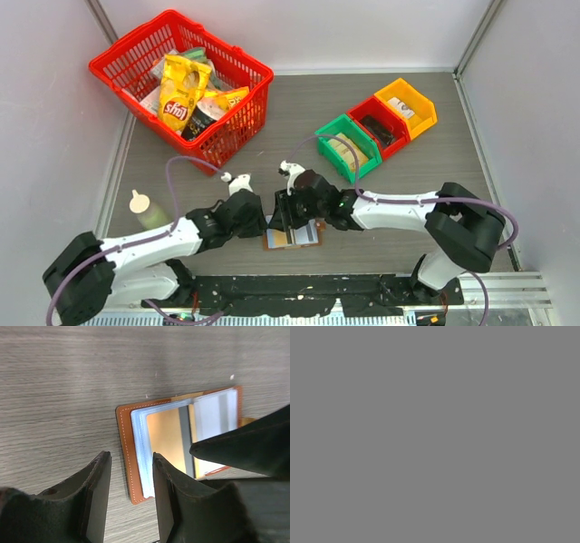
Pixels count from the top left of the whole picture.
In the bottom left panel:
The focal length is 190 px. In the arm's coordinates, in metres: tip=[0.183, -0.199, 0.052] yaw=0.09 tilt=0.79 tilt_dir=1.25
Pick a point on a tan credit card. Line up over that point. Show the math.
Tan credit card: pixel (166, 434)
Going straight down, the gripper lands at: (116, 447)
Offset right in the image ≈ 0.049 m
Offset up in the image ≈ 0.012 m
Image right, in the arm's axes = (cos(yaw), sin(yaw)) = (cos(0.09), sin(0.09)) = (0.996, 0.090)
Image up, in the arm's axes = (-sin(yaw), cos(yaw)) = (-0.090, 0.996)
Move = offset right × image right + offset up × image up = 0.049 × (0.996, 0.090) + 0.012 × (-0.090, 0.996) = (0.048, 0.016) m
Goal = tip + move = (0.183, -0.199) + (0.048, 0.016) = (0.231, -0.183) m
Length of the move = √(0.048² + 0.016²) = 0.051 m
Already lined up (within 0.02 m)? 0.051 ≥ 0.02, so no
